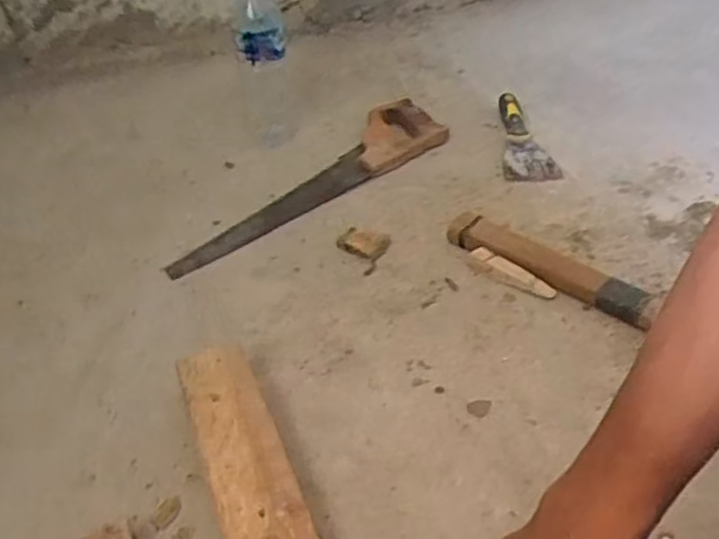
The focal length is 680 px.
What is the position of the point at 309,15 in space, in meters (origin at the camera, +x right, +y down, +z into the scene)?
(-0.087, -0.439, 1.173)

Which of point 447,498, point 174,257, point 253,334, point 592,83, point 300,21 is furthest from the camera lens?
point 300,21

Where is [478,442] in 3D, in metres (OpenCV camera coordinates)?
(0.099, 0.143, 0.560)

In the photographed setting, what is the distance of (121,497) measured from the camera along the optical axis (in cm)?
52.0

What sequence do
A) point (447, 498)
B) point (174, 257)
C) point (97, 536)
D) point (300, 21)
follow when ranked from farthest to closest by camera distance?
point (300, 21), point (174, 257), point (447, 498), point (97, 536)

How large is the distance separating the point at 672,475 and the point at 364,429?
297 millimetres

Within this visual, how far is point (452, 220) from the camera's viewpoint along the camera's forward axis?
0.769 metres

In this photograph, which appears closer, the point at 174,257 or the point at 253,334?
the point at 253,334

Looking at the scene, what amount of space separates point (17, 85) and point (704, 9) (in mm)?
1212

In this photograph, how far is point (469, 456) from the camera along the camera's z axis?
55.1 cm

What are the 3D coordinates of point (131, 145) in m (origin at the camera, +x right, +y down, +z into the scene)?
(-0.304, -0.165, 0.903)

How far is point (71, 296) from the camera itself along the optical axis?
684 millimetres

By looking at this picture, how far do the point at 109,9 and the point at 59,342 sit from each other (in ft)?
2.031

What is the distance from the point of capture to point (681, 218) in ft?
2.589

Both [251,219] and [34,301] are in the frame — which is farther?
[251,219]

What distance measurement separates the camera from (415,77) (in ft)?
3.524

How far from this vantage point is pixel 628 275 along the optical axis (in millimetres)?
713

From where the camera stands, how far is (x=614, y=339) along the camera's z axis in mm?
637

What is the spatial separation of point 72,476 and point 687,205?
0.718 metres

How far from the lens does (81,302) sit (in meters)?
0.677

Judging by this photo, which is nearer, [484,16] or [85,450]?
[85,450]

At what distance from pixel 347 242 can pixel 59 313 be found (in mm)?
304

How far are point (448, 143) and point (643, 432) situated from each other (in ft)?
2.143
